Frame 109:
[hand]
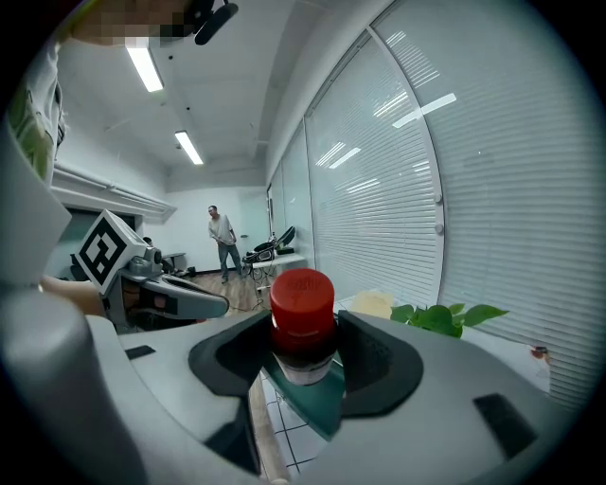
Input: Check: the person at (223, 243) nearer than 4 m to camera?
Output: yes
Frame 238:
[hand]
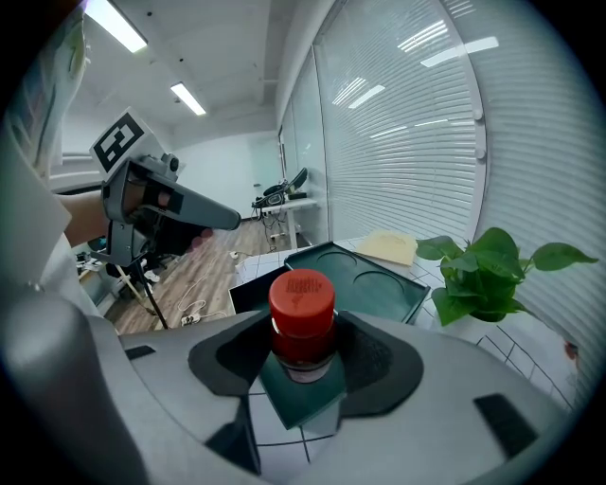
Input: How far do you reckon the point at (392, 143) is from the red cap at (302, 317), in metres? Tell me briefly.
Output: 0.75 m
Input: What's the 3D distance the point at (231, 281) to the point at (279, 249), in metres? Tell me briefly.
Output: Around 0.97 m, point to point.
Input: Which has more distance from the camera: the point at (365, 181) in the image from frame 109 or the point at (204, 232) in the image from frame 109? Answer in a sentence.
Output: The point at (204, 232) in the image from frame 109 is deeper.
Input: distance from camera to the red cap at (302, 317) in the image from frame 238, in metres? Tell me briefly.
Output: 0.06 m, roughly.
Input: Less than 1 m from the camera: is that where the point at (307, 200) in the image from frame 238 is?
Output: no
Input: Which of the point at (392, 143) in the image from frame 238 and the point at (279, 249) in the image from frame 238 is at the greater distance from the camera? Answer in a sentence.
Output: The point at (279, 249) in the image from frame 238 is farther.
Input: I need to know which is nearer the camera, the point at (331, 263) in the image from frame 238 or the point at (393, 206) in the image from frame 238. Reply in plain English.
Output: Looks like the point at (331, 263) in the image from frame 238.
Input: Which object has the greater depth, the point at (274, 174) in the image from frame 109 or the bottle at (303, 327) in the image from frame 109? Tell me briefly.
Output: The point at (274, 174) in the image from frame 109.
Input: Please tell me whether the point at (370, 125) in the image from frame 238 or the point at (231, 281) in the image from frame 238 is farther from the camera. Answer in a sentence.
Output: My answer is the point at (231, 281) in the image from frame 238.
